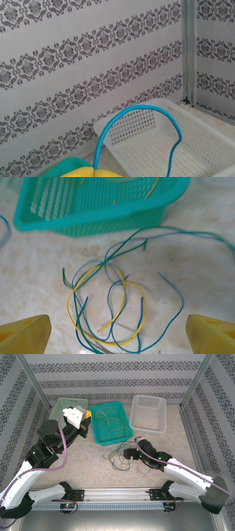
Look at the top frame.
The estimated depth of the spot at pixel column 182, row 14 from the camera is 36 inches.
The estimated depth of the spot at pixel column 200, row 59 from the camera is 38 inches.
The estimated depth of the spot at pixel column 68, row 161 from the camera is 26 inches.
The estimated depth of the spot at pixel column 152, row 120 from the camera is 34 inches.
